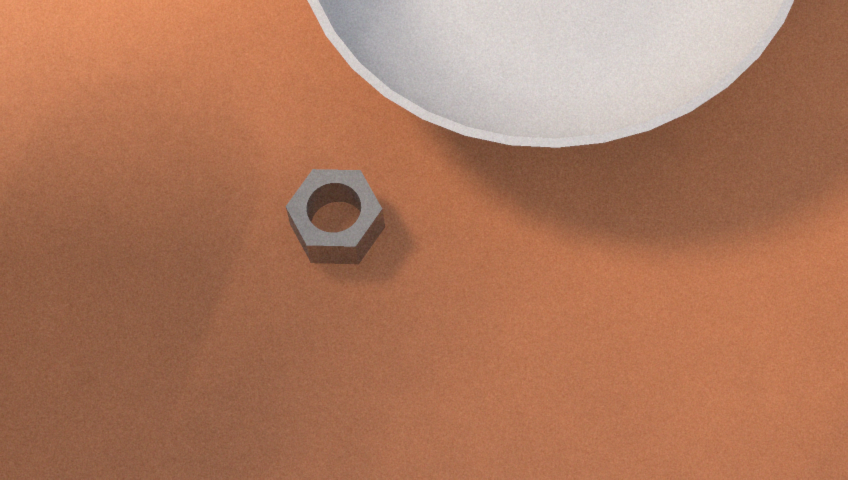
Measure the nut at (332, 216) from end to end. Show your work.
Real size ≈ 2.9 cm
Edges: (288, 216), (383, 216)
Size in the image = 383 - 288 = 95 px
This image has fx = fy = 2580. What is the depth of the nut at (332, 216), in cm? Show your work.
Distance from the camera = focal length * real size / size in the image = 2580 * 2.9 / 95 = 78.8 cm
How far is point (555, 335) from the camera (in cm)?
77.9
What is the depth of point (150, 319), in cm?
78.9
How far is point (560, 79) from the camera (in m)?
0.810
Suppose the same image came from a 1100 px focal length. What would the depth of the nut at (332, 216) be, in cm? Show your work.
Distance from the camera = focal length * real size / size in the image = 1100 * 2.9 / 95 = 33.6 cm
